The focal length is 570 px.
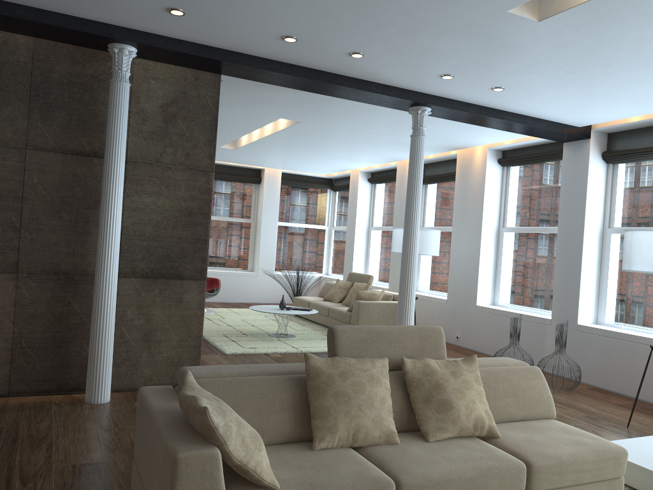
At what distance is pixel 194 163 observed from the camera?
5138 mm

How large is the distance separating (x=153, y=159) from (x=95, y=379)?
6.28ft

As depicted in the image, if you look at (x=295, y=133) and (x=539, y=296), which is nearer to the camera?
(x=539, y=296)

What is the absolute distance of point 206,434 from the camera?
7.28 ft

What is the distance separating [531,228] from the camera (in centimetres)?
791

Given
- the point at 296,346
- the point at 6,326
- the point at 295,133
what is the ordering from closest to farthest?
the point at 6,326 < the point at 296,346 < the point at 295,133

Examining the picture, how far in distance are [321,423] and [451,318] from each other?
6337mm

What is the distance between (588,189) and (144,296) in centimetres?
518

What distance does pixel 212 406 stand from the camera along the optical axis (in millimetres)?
2312

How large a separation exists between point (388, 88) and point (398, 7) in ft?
5.83

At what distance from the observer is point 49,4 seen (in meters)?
4.10

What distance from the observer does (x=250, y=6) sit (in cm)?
388

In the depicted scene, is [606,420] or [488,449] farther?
[606,420]

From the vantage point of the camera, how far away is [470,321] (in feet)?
27.7

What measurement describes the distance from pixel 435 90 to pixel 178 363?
3.57 meters

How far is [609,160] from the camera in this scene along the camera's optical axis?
6.75 meters

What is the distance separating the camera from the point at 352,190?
39.6 ft

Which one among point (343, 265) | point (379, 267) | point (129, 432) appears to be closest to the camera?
point (129, 432)

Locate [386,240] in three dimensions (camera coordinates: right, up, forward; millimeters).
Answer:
(1198, 83, 11359)

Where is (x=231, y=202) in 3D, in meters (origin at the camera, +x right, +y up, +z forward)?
(-2.12, 0.95, 12.63)

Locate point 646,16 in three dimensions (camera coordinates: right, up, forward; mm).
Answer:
(2031, 1452, 3592)

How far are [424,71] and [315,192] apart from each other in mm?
8593

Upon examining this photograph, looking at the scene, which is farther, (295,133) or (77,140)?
(295,133)
